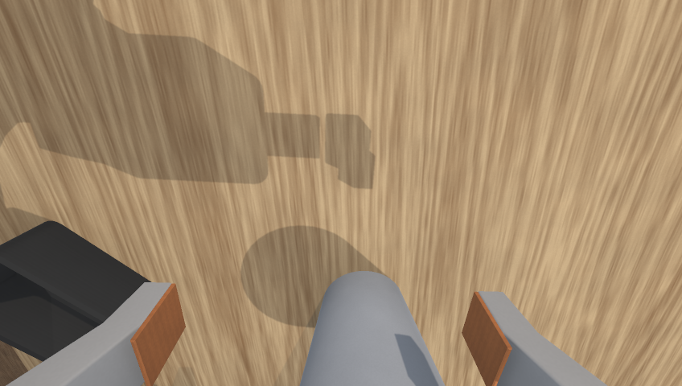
**Question:** Find the distance between the cup at pixel (367,338) and the camera. Use centimetres.
**Answer:** Roughly 15.3 cm from the viewpoint.

**Question:** please estimate depth for the surface at (299,246)
Use centimetres.
**Answer:** I'd estimate 21.0 cm.

**Question:** For this image, is the camera closer to the surface at (396,244) or not, when compared with the surface at (375,370)? Answer yes or no.
**Answer:** No.

**Question:** I'd like the distance from the camera to the tray at pixel (63,276). Use centimetres.
**Answer:** 18.4 cm, roughly.

**Question:** Is the surface at (549,303) out past 40 cm from the camera? Answer yes or no.
**Answer:** No.

